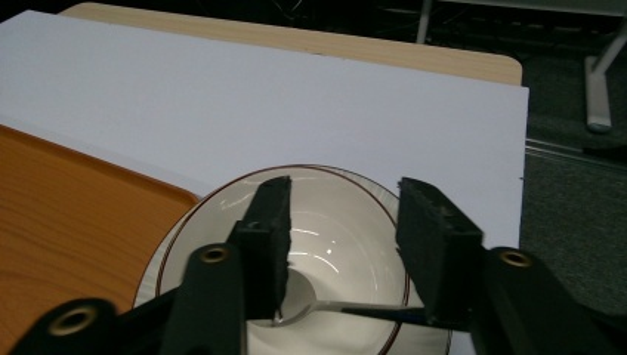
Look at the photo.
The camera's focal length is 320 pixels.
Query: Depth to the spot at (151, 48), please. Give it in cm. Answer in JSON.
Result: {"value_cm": 44.1}
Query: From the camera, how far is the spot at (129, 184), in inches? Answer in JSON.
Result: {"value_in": 11.0}
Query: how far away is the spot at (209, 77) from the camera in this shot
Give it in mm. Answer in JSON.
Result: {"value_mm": 380}
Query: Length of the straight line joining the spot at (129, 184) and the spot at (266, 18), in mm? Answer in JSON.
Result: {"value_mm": 1327}
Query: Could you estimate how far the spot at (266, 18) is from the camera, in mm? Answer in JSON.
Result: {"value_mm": 1404}
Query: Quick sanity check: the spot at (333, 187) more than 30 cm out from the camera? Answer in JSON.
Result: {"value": false}
